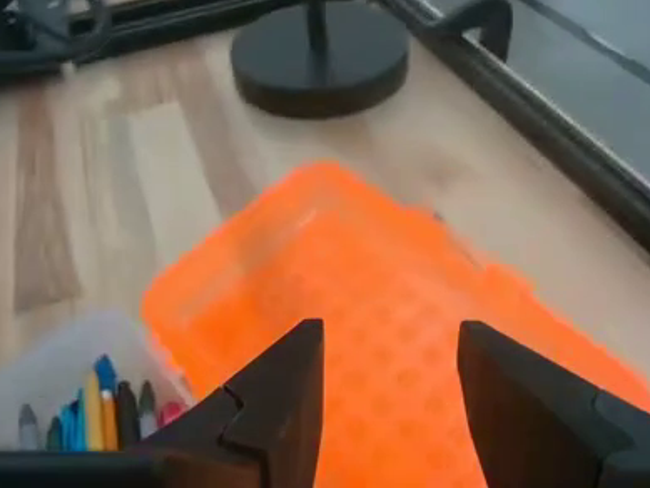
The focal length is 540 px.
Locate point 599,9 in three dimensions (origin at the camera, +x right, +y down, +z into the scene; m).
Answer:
(1.245, -1.066, 2.428)

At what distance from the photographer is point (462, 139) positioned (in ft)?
1.31

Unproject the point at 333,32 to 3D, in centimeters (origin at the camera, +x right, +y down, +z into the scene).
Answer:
(0.8, -18.3, 47.1)

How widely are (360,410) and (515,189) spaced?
0.622 ft

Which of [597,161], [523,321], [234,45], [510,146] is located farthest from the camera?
[234,45]

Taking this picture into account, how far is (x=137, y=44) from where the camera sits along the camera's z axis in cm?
52.5

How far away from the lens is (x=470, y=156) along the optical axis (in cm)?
38.5

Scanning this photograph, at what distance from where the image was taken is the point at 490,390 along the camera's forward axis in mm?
87

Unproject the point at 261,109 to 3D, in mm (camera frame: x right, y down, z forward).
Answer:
(-51, -109, 443)

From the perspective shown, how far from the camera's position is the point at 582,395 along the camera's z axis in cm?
7.2

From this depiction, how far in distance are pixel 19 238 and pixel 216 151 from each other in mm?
146

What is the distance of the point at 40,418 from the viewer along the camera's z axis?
0.27 m

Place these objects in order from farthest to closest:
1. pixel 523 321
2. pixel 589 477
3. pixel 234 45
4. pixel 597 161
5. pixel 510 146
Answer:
pixel 234 45
pixel 510 146
pixel 597 161
pixel 523 321
pixel 589 477

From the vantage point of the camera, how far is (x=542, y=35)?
231.5 centimetres

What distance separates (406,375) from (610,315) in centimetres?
11.9

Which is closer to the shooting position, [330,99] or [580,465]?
[580,465]

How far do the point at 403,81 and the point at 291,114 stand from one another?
0.10 meters

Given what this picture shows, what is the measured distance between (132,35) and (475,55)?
1.046 ft

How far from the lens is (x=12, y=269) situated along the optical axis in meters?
0.34

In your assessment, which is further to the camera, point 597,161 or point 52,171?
point 52,171

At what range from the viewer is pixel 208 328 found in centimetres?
29.6

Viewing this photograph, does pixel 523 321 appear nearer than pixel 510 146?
Yes

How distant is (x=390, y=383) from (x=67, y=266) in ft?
0.71
